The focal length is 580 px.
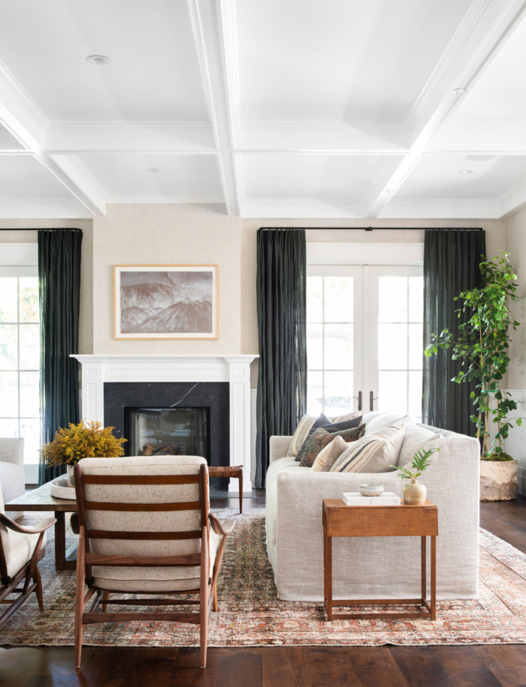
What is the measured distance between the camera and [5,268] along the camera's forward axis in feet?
19.6

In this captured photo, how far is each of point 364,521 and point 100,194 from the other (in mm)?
4103

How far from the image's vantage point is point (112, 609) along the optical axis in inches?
112

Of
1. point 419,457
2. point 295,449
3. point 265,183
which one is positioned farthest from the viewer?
point 265,183

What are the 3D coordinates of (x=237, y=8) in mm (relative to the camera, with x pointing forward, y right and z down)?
(2756, -124, -1602)

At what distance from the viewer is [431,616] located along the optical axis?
2.63 m

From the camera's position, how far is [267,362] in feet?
18.9

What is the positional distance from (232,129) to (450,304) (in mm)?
3149

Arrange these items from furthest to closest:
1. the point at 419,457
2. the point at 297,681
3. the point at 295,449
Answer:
1. the point at 295,449
2. the point at 419,457
3. the point at 297,681

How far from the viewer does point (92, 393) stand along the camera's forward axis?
5641 millimetres

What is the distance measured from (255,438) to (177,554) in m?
3.47

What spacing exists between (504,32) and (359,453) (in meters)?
2.13

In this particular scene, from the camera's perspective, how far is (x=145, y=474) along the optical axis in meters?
2.28

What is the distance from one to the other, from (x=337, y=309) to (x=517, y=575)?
10.8 ft

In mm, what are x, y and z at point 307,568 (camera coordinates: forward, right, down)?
(2834, 217, 1106)

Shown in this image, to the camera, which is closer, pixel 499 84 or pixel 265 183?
pixel 499 84

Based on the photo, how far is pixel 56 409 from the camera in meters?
5.73

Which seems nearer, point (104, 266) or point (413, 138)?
point (413, 138)

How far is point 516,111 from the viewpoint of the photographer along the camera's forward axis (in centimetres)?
380

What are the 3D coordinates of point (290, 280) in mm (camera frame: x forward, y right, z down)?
(5824, 276, -637)

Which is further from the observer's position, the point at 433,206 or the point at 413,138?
the point at 433,206

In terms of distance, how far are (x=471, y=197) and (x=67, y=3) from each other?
13.9ft

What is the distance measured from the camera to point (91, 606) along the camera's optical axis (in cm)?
277
